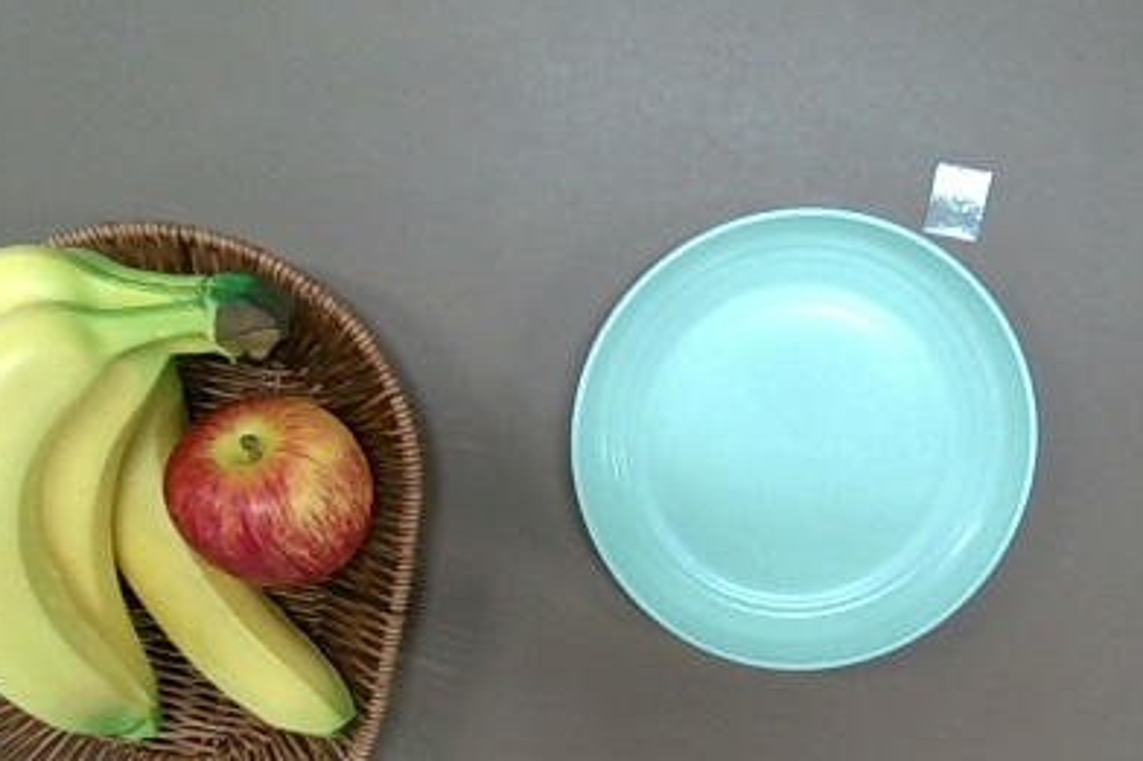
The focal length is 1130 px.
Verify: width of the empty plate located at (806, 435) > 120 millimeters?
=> Yep
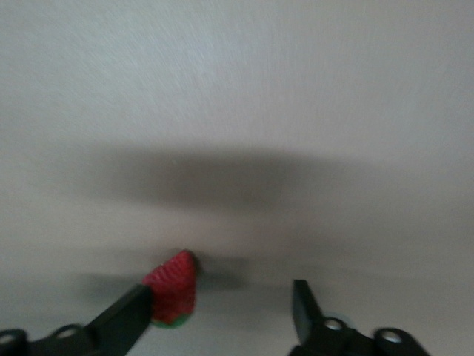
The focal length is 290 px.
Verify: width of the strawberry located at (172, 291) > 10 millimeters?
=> Yep
